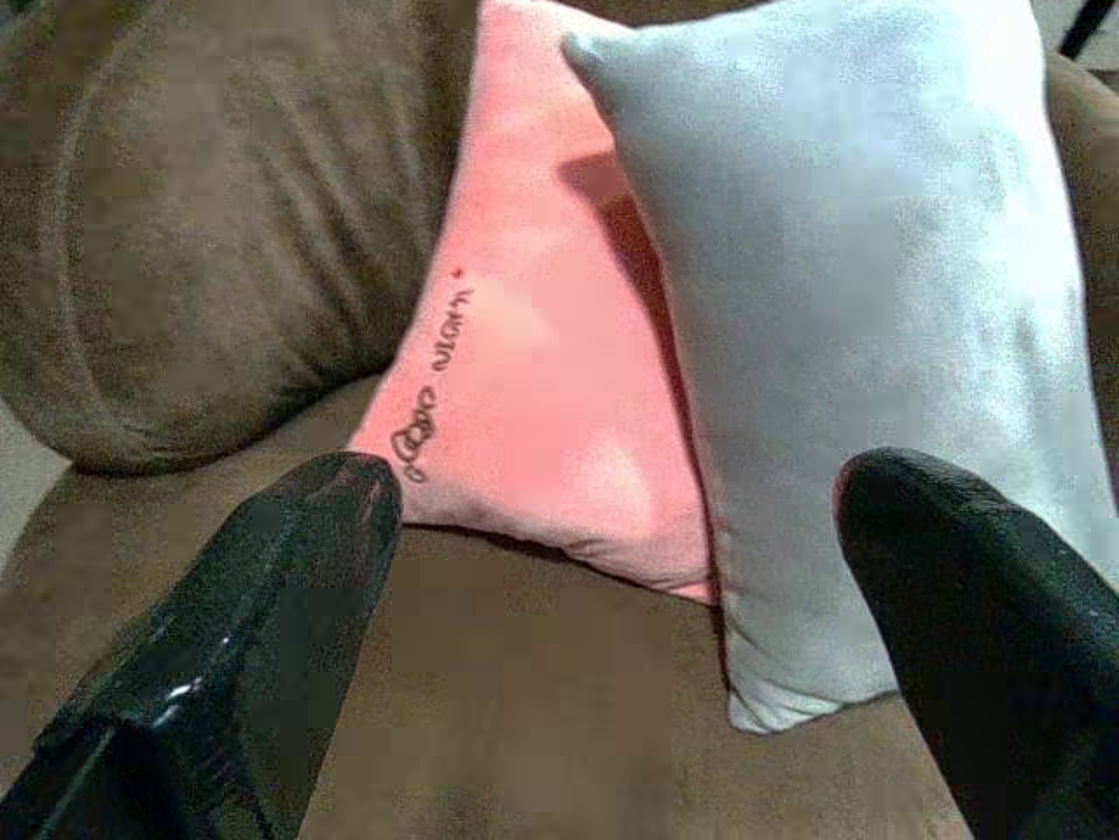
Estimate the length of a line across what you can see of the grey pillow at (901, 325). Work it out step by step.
True size ≈ 21.3 cm
Edge pixels: (688, 379), (1082, 281)
Apparent size = √((1082 − 688)² + (379 − 281)²) = 406 px
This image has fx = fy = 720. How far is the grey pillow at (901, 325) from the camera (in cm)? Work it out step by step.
Depth = focal length × true size / apparent size = 720 × 21.3 / 406 = 37.8 cm
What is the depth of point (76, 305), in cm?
43.1
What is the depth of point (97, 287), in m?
0.433
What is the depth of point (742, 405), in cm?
39.3
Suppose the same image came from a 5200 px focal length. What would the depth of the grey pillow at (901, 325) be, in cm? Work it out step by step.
Depth = focal length × true size / apparent size = 5200 × 21.3 / 406 = 272.8 cm
